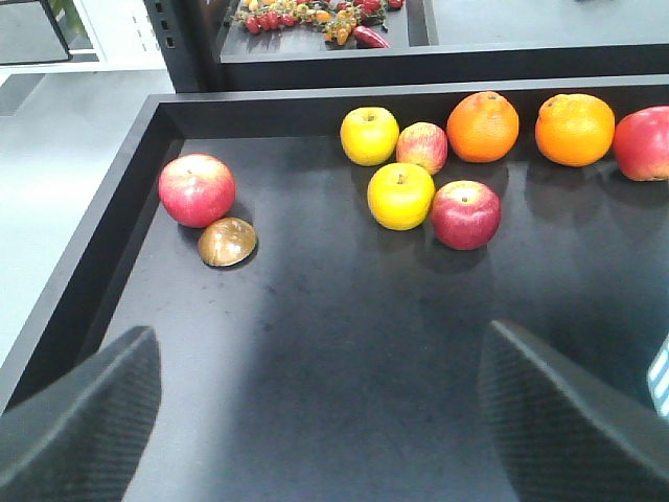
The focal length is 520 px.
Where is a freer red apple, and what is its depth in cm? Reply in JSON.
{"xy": [642, 133], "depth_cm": 62.1}
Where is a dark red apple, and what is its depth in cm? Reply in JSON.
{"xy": [195, 183], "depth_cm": 62.0}
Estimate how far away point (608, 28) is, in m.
0.923
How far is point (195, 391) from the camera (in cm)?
51.3
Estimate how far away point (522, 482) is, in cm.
10.3
